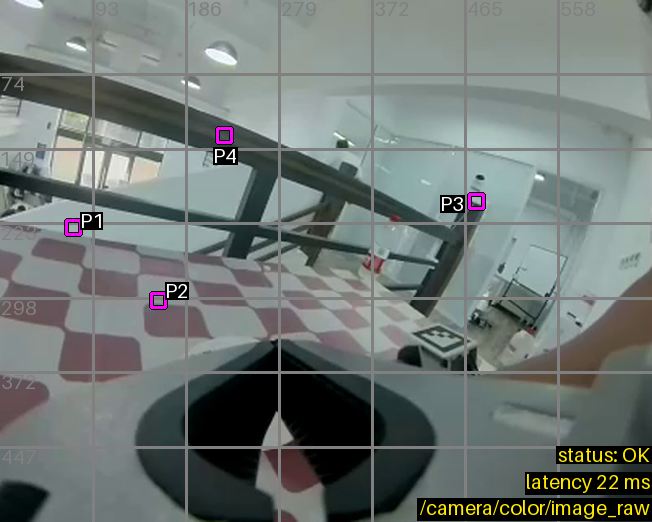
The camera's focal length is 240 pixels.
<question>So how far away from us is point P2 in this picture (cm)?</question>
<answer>Roughly 30.9 cm</answer>
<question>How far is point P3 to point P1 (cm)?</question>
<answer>Roughly 306.5 cm</answer>
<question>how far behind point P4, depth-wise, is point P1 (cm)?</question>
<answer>Roughly 74.8 cm</answer>
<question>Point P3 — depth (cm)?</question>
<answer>Roughly 176.2 cm</answer>
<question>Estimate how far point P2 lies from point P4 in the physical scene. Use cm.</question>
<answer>Roughly 38.3 cm</answer>
